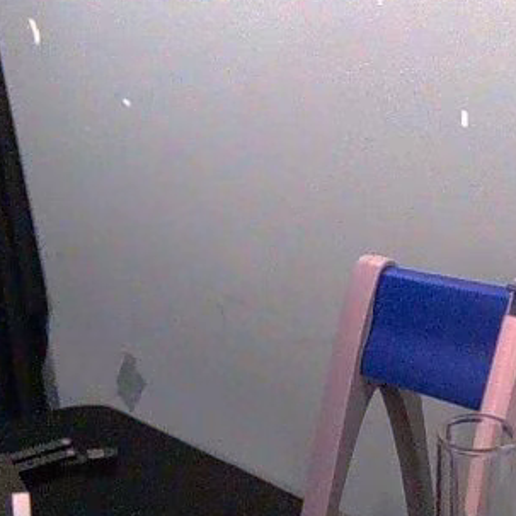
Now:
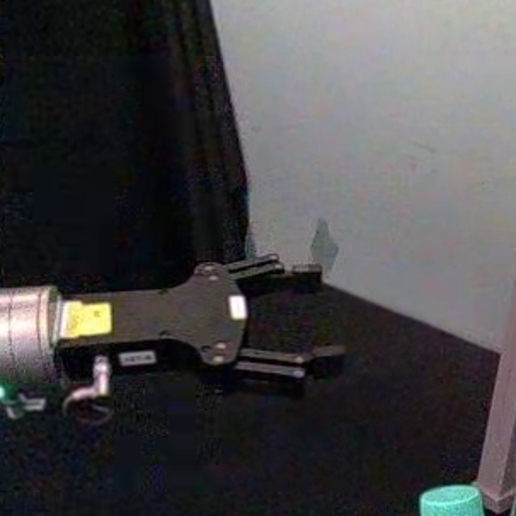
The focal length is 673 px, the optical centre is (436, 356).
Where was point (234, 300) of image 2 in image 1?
[17, 498]
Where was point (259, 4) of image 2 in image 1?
[68, 138]
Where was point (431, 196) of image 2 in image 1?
[241, 346]
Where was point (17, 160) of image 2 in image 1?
out of view
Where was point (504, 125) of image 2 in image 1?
[310, 292]
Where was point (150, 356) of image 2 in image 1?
out of view
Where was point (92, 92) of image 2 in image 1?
out of view
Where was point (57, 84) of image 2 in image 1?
out of view
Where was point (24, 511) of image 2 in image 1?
out of view
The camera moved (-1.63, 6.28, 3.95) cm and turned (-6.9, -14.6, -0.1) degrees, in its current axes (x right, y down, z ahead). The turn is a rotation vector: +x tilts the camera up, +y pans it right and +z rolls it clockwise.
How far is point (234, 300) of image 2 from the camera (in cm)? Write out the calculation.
In image 1: (17, 498)
Lens distortion: too large to triangulate
Depth: about 38.2 cm
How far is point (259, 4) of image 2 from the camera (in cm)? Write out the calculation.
In image 1: (68, 138)
Lens distortion: too large to triangulate
Depth: about 78.6 cm
